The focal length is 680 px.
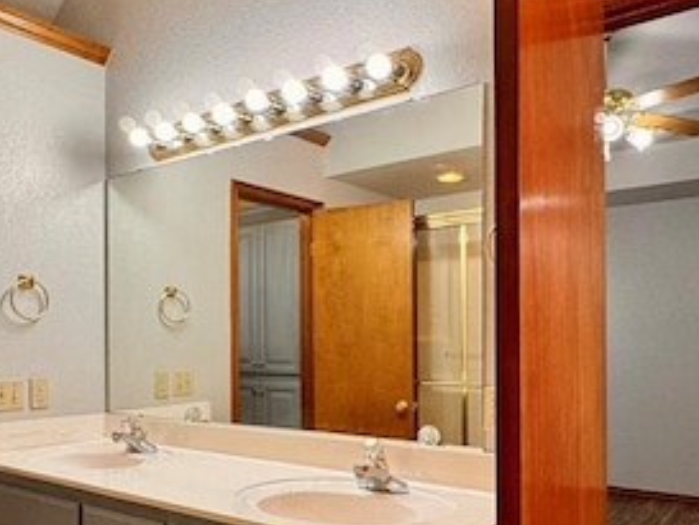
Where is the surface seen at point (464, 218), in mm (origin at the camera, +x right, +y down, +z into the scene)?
(322, -109, 1925)

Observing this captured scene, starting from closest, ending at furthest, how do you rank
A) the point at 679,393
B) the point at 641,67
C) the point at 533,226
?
the point at 533,226 → the point at 641,67 → the point at 679,393

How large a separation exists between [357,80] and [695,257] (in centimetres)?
399

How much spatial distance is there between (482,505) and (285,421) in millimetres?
861

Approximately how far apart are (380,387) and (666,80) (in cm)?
257

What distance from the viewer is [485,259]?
1.84m

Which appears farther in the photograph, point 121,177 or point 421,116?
point 121,177

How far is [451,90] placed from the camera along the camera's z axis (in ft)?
6.18

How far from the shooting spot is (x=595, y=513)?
52.2 inches

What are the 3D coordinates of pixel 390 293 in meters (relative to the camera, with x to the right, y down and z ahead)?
(0.13, 0.11, 2.10)

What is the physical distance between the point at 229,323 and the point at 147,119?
83cm

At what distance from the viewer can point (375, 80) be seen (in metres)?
2.02

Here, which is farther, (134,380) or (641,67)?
(641,67)

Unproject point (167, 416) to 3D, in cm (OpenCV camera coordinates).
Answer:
(-69, 59, 251)

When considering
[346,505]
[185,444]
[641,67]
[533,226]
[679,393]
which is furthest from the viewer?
[679,393]

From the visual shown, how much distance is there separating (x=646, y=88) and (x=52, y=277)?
302cm

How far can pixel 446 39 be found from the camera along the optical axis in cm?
190

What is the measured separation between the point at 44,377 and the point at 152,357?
1.28 ft

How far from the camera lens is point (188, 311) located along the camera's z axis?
253 cm

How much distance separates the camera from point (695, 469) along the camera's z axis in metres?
4.93

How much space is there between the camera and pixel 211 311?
2481 millimetres

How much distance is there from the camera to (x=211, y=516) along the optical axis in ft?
4.80

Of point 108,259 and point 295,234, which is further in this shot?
point 108,259
